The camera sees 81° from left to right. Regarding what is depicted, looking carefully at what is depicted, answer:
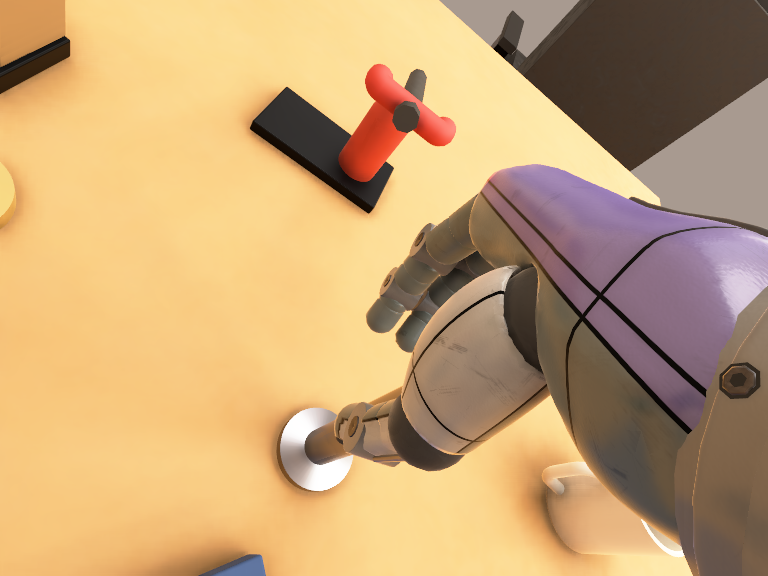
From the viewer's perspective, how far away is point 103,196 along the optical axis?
34.6cm

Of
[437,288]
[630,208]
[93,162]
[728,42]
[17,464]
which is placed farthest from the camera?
[728,42]

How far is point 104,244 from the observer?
1.085ft

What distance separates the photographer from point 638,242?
0.07 m

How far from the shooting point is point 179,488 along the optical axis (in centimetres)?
28.8

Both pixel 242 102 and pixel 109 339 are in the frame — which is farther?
pixel 242 102

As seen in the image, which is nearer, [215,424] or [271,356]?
[215,424]

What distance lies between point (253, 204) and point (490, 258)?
0.34 metres

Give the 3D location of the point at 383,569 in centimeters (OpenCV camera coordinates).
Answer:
(0.0, 20.9, 33.3)

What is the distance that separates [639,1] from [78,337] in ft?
4.46

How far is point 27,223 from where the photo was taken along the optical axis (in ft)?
1.02

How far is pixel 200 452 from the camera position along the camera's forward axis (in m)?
0.30

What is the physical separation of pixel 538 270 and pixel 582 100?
1.43 metres

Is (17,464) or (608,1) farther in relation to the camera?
(608,1)

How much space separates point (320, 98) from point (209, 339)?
336 mm

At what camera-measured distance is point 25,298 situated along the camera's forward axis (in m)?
0.29

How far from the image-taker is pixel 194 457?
0.985ft

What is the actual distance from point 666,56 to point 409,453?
4.667ft

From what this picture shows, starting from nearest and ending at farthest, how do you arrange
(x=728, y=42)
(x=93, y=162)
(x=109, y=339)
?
(x=109, y=339) → (x=93, y=162) → (x=728, y=42)

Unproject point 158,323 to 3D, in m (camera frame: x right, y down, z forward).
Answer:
(-0.164, 0.026, 0.326)

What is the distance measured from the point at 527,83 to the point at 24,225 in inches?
34.58

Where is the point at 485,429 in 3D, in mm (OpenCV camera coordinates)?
(23, 31, 100)

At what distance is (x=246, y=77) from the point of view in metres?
0.49
